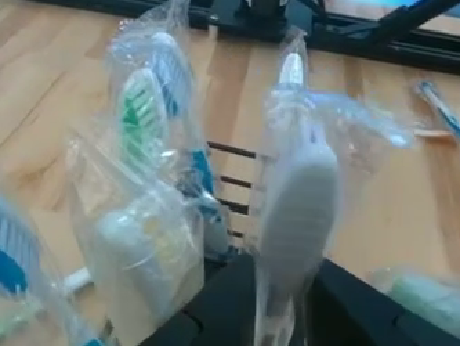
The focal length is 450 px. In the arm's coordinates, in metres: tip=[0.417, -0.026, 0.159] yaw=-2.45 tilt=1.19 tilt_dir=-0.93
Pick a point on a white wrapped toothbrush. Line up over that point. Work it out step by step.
White wrapped toothbrush: pixel (293, 202)
Spot straight below the gripper: (281, 270)
Error right in the picture ≈ -0.003 m
Error up in the picture ≈ -0.009 m, after correcting for the viewing angle (in raw pixels, the point is above the landing spot)
Picture right, in the arm's axes = (cos(yaw), sin(yaw)) = (cos(-2.45), sin(-2.45)) = (-0.770, -0.638)
Picture up, in the arm's axes = (-sin(yaw), cos(yaw)) = (0.638, -0.770)
Move = error right · picture right + error up · picture up = -0.003 · (-0.770, -0.638) + (-0.009) · (0.638, -0.770) = (-0.003, 0.009) m
New position = tip + move = (0.417, -0.026) + (-0.003, 0.009) = (0.414, -0.017) m
Length of the move = √((-0.003)² + 0.009²) = 0.009 m
Already lined up (within 0.02 m)? 0.009 < 0.02, so yes
